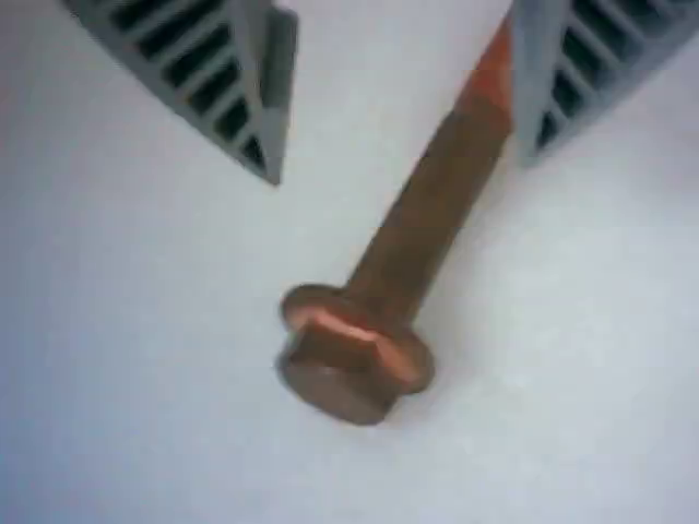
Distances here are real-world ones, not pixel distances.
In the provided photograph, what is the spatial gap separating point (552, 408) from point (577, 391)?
1.3 cm

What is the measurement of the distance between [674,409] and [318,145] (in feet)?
0.651

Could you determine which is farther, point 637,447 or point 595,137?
point 637,447

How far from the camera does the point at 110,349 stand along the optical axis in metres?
0.170

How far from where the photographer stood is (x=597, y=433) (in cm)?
22.6

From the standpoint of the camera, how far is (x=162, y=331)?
0.170 metres

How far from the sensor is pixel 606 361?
209 mm

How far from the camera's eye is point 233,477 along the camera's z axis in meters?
0.203

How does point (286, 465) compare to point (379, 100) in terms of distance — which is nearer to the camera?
point (379, 100)

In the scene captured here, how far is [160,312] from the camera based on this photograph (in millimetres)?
168

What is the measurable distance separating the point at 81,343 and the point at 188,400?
0.042 metres

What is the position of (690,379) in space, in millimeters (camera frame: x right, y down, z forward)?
(152, 53, 214)

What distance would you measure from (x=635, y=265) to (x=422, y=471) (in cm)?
12.3

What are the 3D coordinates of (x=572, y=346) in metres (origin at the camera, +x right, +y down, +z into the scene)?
(0.096, 0.037, 0.204)

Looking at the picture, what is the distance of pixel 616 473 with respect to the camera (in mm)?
237

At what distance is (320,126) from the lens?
0.149 meters

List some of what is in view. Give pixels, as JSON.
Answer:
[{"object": "copper bolt", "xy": [360, 349]}]
